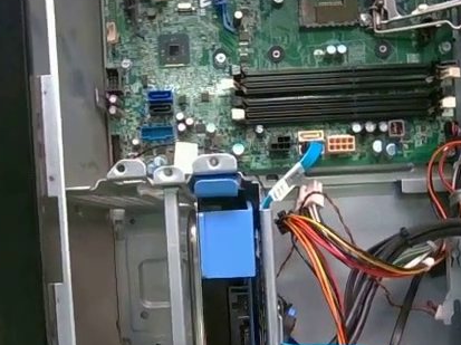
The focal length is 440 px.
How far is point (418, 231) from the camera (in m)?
0.271
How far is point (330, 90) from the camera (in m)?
0.313
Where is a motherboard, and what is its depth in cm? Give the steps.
Location: (252, 63)
Edge pixels: (106, 69), (448, 69)
Size in pixels = 448 - 106 = 342 px
Actual size ≈ 23.6 cm
Distance from the camera = focal length × actual size / size in pixels = 440 × 23.6 / 342 = 30.4 cm
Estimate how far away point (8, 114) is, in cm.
15.8
